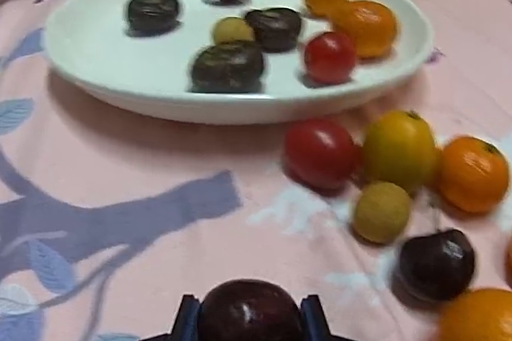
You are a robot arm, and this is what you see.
Along the image's vertical axis, the white plate at <126, 63> is displaced from the fruit at <493, 337> in this direction: up.
In this photo, the way the red tomato at <321, 154> must go, left or right, to reach the white plate at <126, 63> is left.
In this photo, the way the white plate at <126, 63> must go, left or right, to reach the fruit at <493, 337> is right.
Camera depth of the white plate at <126, 63> relative to the fruit at <493, 337>: farther.
the depth move for the red tomato at <321, 154> to reach the white plate at <126, 63>, relative to the camera, is farther
